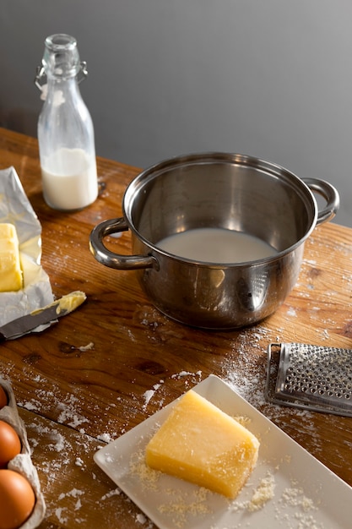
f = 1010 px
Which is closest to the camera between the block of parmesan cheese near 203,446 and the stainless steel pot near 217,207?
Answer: block of parmesan cheese
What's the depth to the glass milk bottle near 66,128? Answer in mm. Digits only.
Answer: 1248
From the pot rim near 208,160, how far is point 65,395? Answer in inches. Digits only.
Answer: 13.2
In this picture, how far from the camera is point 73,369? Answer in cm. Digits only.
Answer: 106.1
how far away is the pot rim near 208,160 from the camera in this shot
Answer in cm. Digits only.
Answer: 118.7
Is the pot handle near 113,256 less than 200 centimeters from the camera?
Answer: Yes
